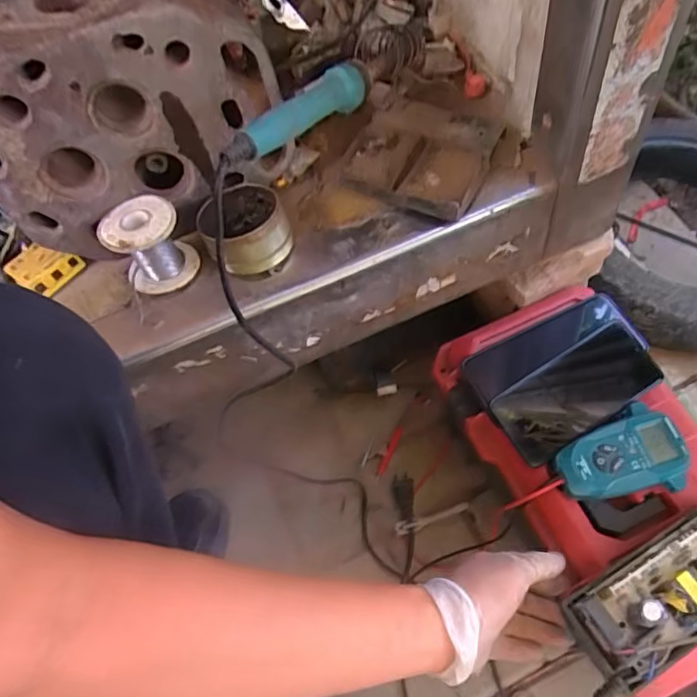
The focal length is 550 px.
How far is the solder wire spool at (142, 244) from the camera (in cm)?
41.9
